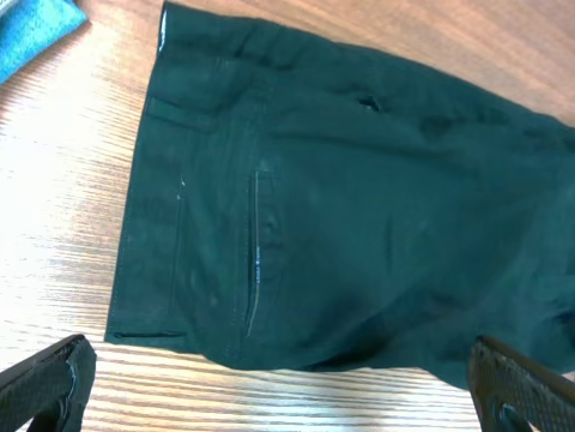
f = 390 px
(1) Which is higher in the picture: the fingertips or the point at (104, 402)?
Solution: The fingertips.
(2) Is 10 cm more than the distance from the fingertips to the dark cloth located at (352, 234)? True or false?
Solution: False.
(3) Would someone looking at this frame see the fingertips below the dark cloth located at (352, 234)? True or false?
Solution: True.
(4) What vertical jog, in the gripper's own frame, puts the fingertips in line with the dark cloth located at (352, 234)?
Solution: Down: 8.3 cm.
